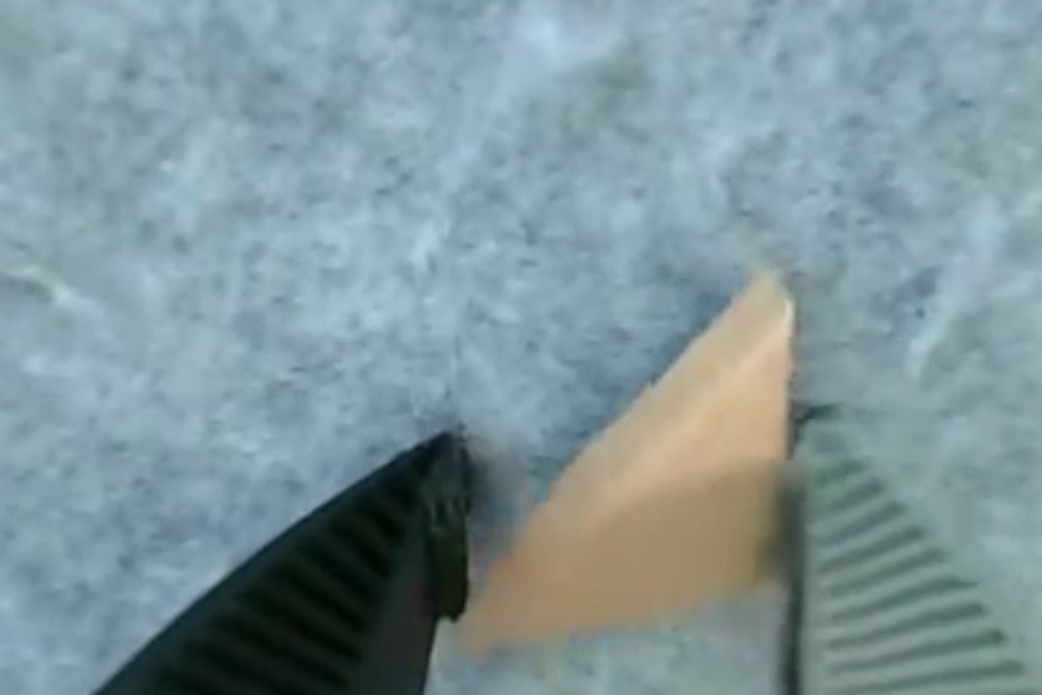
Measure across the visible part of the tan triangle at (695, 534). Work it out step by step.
True size ≈ 2.3 cm
Edge pixels: (598, 437), (749, 589)
Size in the image = √((749 - 598)² + (589 - 437)²) = 214 px
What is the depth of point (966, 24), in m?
0.100
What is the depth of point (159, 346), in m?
0.105
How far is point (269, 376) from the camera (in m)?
0.108
